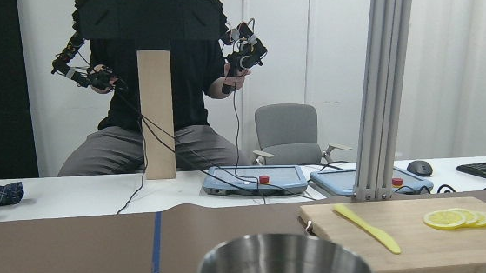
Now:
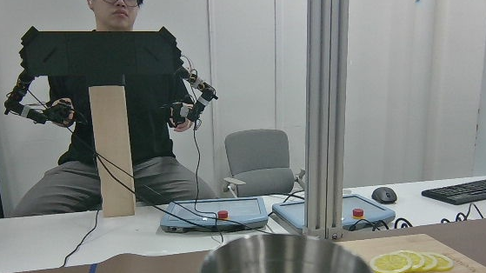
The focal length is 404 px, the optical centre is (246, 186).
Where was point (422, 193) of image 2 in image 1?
[458, 168]
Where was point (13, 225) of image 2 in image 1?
[62, 183]
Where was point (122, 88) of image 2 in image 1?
[167, 52]
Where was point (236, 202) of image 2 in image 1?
[275, 169]
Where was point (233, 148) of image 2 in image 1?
[262, 121]
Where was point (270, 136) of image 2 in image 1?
[300, 111]
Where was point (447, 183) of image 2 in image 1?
[482, 159]
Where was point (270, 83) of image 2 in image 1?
[302, 57]
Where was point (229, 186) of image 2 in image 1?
[258, 159]
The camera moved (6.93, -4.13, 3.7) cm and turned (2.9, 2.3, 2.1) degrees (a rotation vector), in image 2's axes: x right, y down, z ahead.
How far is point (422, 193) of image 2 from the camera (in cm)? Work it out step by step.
In image 1: (458, 168)
Lens distortion: small
Without the rotation = (458, 168) rotated by (-2.9, -2.3, -2.1) degrees = (437, 181)
Parallax in x = 437 - 422 = 15 px
Pixels from centre = 437 - 246 = 191 px
Depth = (focal length * move right - pixels from centre * move ahead) / parallax = (404 * 6.93 - 191 * 3.7) / 15 = (2799.72 - 706.7) / 15 = 2093.02 / 15 = 139.5 cm
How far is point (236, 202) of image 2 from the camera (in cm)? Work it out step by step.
In image 1: (275, 169)
Lens distortion: small
Without the rotation = (275, 169) rotated by (-2.9, -2.3, -2.1) degrees = (258, 189)
Parallax in x = 258 - 236 = 22 px
Pixels from centre = 258 - 246 = 12 px
Depth = (focal length * move right - pixels from centre * move ahead) / parallax = (404 * 6.93 - 12 * 3.7) / 22 = (2799.72 - 44.4) / 22 = 2755.32 / 22 = 125.2 cm
